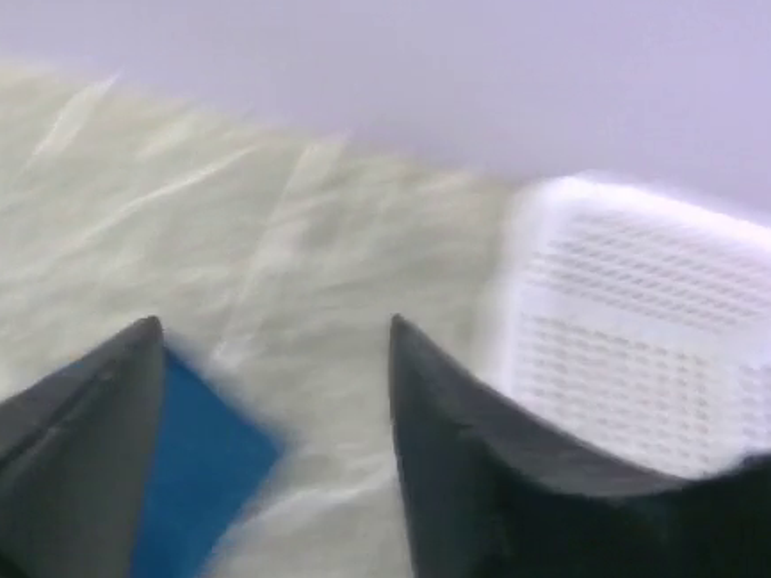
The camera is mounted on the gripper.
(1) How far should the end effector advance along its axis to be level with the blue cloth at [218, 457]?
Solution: roughly 7.8 cm
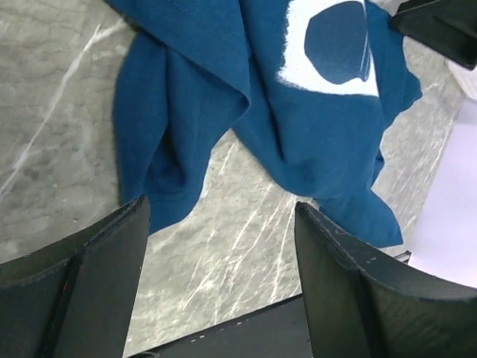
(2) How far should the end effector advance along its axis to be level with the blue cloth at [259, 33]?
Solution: roughly 13.0 cm
